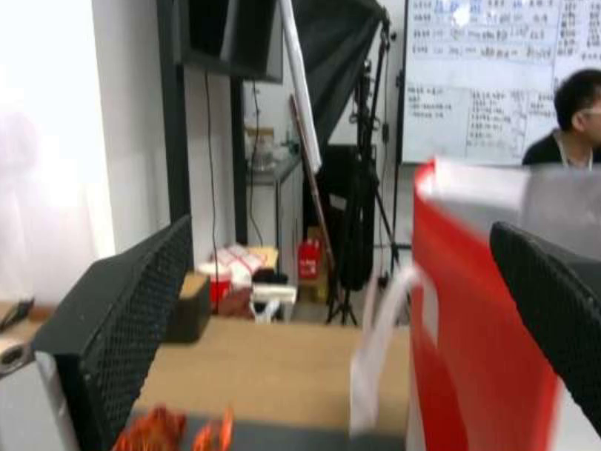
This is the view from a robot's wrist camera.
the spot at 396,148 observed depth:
248.2 cm
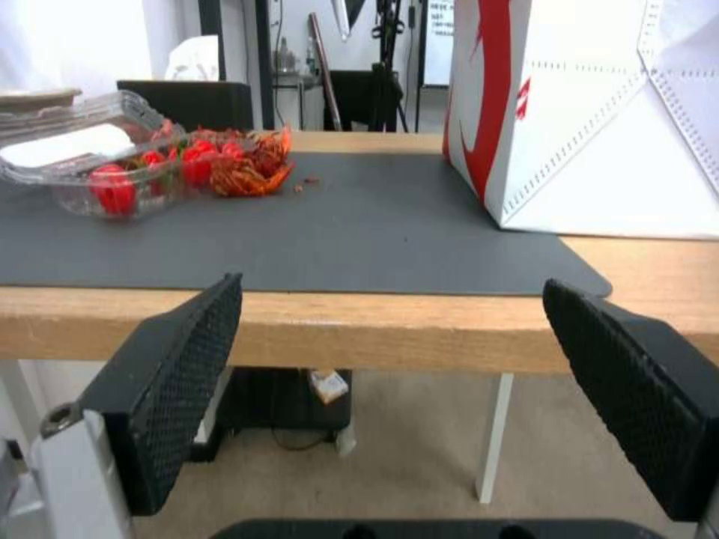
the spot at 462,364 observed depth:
19.7 cm
